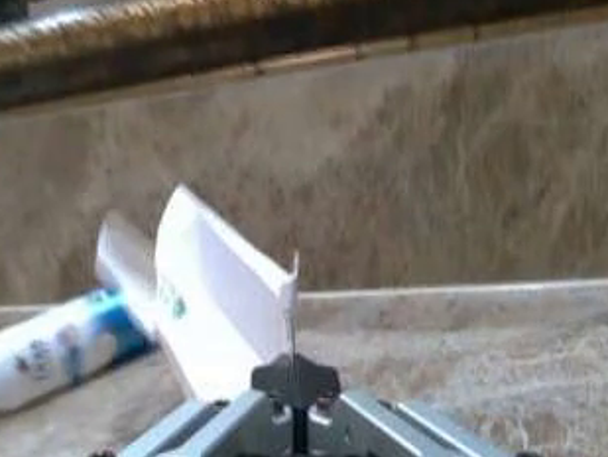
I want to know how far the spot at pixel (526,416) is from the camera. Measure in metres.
0.320
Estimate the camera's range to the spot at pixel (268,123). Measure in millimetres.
450
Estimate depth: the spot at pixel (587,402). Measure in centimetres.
32.0
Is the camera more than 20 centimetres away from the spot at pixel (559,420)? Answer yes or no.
Yes.
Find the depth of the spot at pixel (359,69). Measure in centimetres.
42.6
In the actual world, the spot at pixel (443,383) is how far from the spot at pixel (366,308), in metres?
0.094
